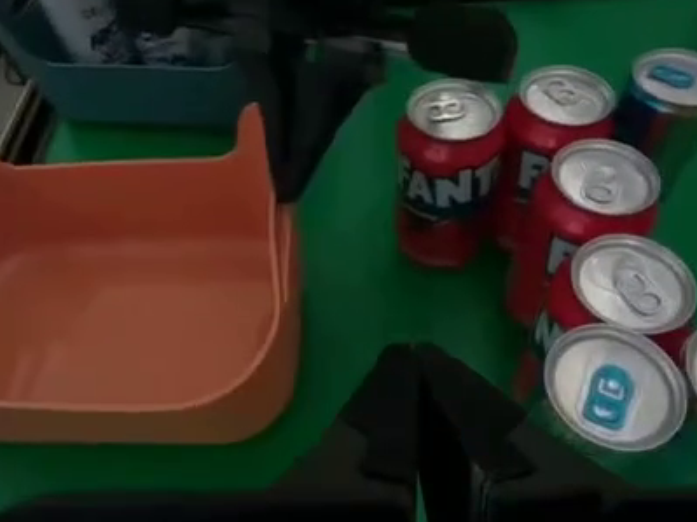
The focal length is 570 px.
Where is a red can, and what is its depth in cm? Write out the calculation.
Position in the image: (451, 128)
Edge pixels: (400, 172), (496, 172)
Size in pixels = 496 - 400 = 96 px
Real size ~ 5.6 cm
Depth = focal length * real size / size in pixels = 570 * 5.6 / 96 = 33.2 cm
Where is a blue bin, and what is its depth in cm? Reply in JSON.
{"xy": [114, 93], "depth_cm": 46.9}
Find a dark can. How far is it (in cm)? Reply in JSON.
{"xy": [682, 86], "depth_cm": 31.1}
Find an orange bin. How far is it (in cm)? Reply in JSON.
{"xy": [37, 302], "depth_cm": 40.4}
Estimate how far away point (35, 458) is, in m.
0.34
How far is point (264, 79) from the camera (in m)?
0.27
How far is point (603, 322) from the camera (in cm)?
24.2
